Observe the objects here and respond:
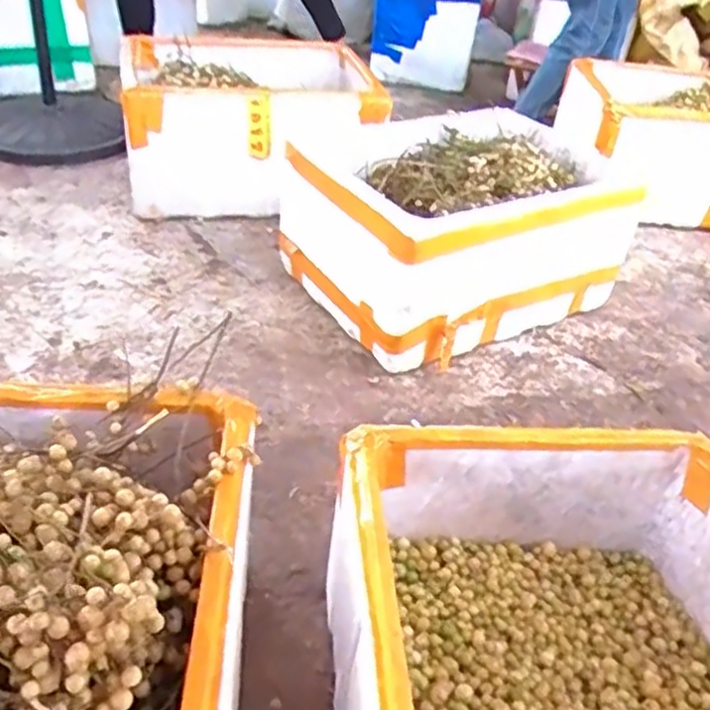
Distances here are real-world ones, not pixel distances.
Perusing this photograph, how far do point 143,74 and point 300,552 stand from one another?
3.665ft

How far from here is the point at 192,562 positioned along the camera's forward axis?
638mm

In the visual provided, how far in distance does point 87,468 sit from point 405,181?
856mm

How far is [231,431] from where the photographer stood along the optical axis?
745 millimetres

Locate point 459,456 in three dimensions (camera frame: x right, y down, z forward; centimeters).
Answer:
(11.5, 11.2, 80.2)

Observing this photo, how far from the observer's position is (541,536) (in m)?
0.907

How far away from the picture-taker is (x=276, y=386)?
3.929ft

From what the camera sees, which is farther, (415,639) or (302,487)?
(302,487)

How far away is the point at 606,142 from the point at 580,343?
1.810ft

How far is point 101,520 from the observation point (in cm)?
59.9

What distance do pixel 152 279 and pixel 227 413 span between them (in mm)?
702

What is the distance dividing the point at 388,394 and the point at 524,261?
0.330m

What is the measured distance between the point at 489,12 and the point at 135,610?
2457 mm

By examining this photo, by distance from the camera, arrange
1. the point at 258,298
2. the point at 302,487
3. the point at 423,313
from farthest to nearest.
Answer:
the point at 258,298
the point at 423,313
the point at 302,487

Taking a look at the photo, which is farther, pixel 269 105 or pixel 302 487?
pixel 269 105

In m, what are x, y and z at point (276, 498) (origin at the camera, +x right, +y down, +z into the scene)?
(-0.113, 0.206, 1.047)

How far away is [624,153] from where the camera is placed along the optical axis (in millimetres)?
1681

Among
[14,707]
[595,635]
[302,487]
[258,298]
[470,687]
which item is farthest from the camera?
[258,298]

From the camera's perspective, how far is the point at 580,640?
792 millimetres

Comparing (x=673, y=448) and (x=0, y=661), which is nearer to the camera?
(x=0, y=661)

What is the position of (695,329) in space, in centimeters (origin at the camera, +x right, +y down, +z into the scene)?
(68.7, -5.1, 147.1)

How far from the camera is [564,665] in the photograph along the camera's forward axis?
758 millimetres

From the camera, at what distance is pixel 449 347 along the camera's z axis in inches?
49.44
